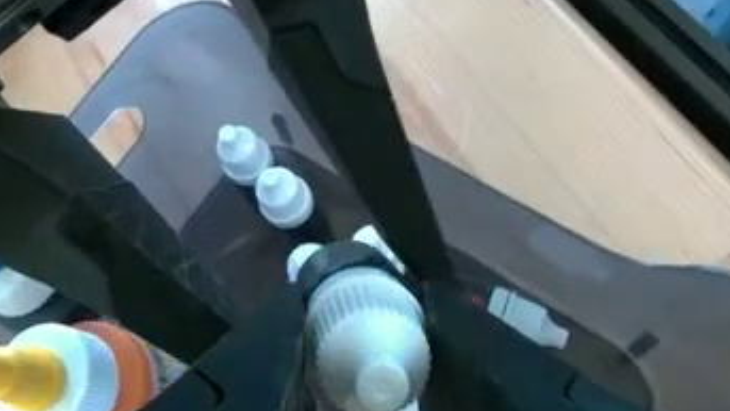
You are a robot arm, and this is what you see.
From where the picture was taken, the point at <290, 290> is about 10 centimetres away.
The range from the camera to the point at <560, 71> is 28 centimetres.
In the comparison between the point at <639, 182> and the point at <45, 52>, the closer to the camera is the point at <639, 182>.
